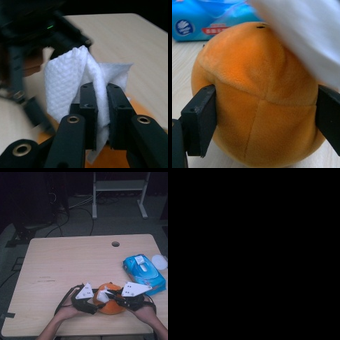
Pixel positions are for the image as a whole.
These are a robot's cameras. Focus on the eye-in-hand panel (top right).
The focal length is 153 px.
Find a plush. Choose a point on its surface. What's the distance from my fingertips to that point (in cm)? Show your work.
Where the fingertips would meet: at (264, 94), depth ≈ 11.4 cm
Plush: at (257, 87), depth ≈ 7.8 cm
Ahead = object depth − fingertip depth = 7.8 − 11.4 = -3.6 cm
Right of the fingertips ≈ -0.7 cm
Down from the fingertips ≈ -0.6 cm
Distance = √(ahead² + right² + down²) = √((-3.6)² + (-0.7)² + (-0.6)²) = 3.7 cm
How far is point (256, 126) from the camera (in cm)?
8.1
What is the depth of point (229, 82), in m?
0.079
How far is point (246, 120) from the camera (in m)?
0.081
